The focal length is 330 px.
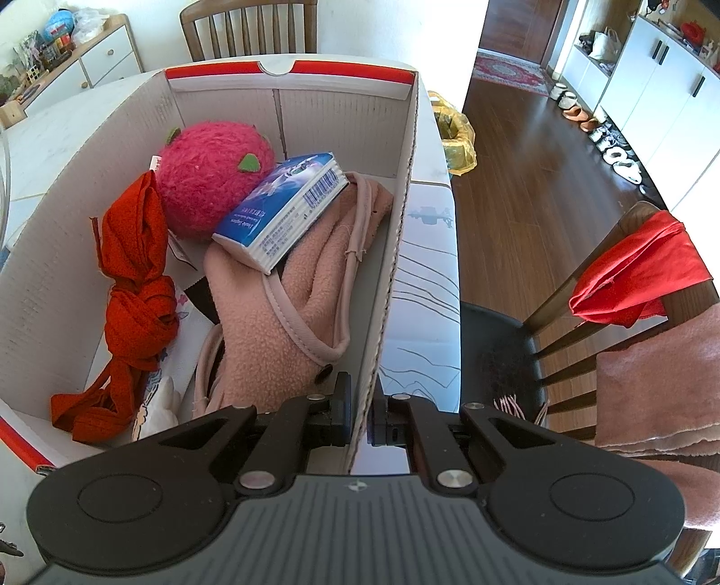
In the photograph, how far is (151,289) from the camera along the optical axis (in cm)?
16.4

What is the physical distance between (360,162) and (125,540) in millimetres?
275

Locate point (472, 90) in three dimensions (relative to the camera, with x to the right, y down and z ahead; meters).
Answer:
(0.706, -1.285, 1.677)

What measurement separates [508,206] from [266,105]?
1243 mm

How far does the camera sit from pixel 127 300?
0.505 ft

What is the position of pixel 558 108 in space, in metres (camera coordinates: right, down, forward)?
(1.380, -1.313, 1.712)

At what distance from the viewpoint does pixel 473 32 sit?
31.76 inches

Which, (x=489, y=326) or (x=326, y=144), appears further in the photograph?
(x=489, y=326)

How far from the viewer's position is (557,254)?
113.1 cm

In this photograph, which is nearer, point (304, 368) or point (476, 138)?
point (304, 368)

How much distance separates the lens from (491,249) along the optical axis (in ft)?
3.693

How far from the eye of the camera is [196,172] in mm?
172

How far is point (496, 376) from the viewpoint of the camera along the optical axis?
527 mm

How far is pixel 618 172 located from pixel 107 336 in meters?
2.219

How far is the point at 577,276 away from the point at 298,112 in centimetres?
42.4

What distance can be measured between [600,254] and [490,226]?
86.9cm

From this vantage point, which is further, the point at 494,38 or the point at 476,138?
the point at 494,38

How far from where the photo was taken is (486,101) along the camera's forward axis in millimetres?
1627

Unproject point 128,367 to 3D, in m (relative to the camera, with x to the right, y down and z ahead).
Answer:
(-0.132, 0.039, 0.159)

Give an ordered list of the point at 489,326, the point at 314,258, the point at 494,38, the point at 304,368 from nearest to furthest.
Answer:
the point at 304,368 < the point at 314,258 < the point at 489,326 < the point at 494,38

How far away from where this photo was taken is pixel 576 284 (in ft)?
1.252

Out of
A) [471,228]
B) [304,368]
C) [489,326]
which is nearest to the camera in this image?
[304,368]

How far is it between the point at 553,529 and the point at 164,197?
22.3 centimetres
